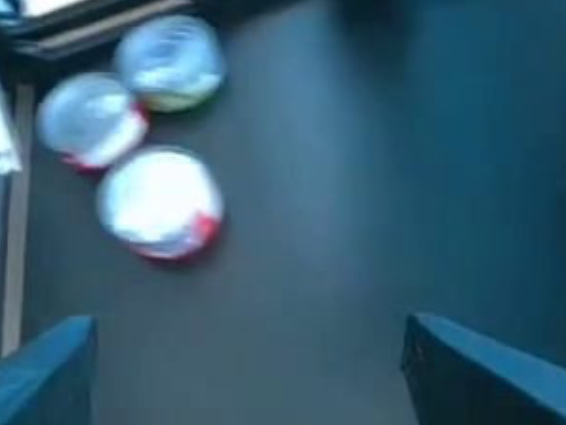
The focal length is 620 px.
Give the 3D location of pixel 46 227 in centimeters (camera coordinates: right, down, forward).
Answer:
(-20.7, 1.3, 52.0)

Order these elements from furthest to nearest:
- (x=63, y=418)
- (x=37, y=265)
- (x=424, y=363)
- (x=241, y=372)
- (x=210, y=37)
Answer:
(x=210, y=37) → (x=37, y=265) → (x=241, y=372) → (x=424, y=363) → (x=63, y=418)

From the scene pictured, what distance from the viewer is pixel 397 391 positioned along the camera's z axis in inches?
15.74

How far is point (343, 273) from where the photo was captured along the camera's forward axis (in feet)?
1.466

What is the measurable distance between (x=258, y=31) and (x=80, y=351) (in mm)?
532

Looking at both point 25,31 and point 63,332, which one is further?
point 25,31

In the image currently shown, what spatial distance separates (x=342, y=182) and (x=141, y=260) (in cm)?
16.8

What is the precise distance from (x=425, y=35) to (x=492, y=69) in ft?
0.213

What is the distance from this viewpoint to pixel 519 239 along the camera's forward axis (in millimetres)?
435

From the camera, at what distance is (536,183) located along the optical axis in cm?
45.2

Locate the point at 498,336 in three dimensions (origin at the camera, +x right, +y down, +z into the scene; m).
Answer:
(0.133, 0.078, 0.405)

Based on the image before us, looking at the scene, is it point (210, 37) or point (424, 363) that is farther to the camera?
point (210, 37)

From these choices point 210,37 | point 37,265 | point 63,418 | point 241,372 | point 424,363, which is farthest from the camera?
point 210,37

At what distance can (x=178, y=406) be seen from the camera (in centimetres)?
42.0

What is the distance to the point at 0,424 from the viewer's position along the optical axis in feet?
0.202

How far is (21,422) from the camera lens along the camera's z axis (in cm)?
6.6

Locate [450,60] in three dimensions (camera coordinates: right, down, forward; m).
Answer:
(0.131, -0.121, 0.521)

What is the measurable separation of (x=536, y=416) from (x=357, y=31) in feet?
1.697

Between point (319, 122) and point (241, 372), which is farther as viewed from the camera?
point (319, 122)

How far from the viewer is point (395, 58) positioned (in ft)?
1.749

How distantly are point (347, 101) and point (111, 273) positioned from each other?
237 millimetres

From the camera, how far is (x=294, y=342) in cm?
42.8
